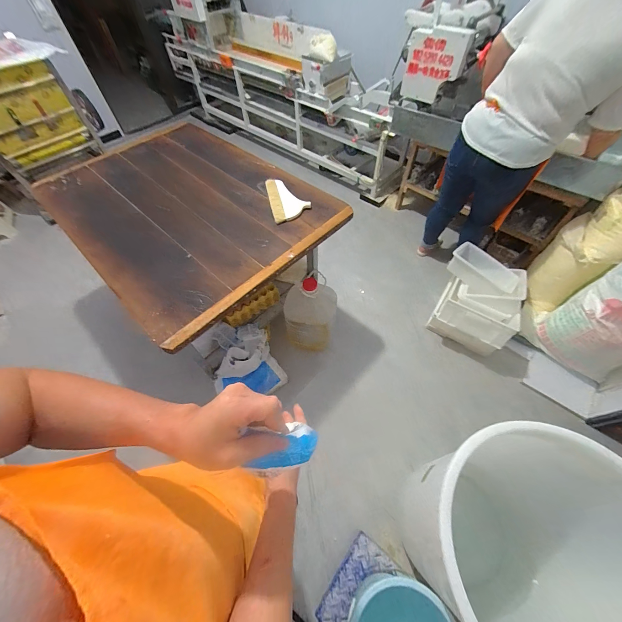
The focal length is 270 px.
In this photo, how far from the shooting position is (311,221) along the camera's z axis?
110.7 cm

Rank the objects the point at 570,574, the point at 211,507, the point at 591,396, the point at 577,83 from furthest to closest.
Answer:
1. the point at 591,396
2. the point at 577,83
3. the point at 570,574
4. the point at 211,507

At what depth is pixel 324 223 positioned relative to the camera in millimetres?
1071

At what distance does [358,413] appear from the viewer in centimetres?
148.6

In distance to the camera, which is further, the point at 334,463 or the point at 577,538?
the point at 334,463

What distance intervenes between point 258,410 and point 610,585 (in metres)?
1.20

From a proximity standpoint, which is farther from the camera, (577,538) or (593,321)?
(593,321)

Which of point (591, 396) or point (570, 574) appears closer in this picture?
point (570, 574)

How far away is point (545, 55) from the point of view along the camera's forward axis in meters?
1.09

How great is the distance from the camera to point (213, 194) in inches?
47.77

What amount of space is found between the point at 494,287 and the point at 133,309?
1709 mm

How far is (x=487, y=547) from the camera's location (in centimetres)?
102.4

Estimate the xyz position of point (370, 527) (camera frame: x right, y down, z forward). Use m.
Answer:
(0.260, 0.945, 1.168)

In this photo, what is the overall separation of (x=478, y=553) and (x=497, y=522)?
0.448 ft

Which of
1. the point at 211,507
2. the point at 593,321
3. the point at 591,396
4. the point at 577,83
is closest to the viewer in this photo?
the point at 211,507

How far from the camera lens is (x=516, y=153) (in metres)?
1.18

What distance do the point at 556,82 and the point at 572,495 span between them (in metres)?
1.57

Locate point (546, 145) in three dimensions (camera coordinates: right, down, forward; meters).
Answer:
(1.009, -0.706, 1.144)

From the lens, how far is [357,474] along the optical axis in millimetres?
1327

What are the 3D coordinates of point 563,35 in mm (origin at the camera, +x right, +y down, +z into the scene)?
(983, -1070, 1040)

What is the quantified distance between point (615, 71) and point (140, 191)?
2.00m

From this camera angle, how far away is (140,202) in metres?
1.28

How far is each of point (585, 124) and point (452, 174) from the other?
552 mm
